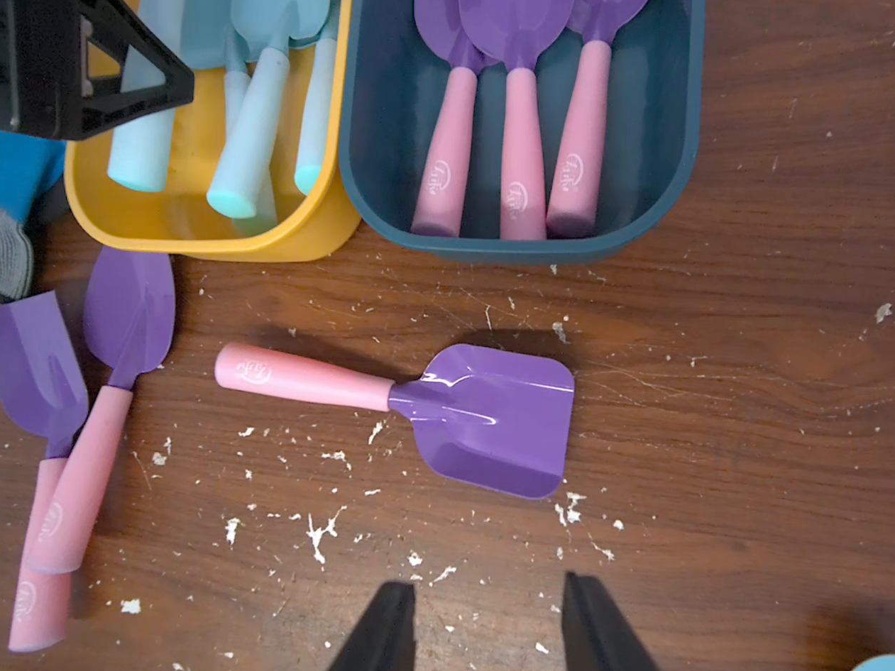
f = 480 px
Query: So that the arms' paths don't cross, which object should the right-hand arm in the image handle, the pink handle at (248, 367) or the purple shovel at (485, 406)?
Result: the purple shovel
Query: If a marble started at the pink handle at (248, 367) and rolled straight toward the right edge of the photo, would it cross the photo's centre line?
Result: yes
